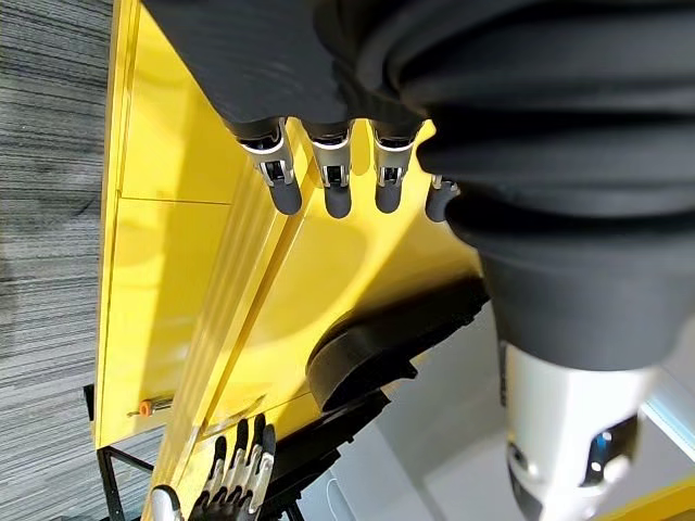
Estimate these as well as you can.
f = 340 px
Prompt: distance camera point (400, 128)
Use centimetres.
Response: roughly 12.1 cm

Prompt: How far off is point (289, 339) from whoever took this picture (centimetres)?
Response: roughly 29.8 cm

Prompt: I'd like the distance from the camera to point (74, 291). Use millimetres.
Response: roughly 819 mm

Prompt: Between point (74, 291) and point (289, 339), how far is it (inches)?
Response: roughly 31.8 in

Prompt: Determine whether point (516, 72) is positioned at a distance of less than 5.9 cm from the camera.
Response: yes

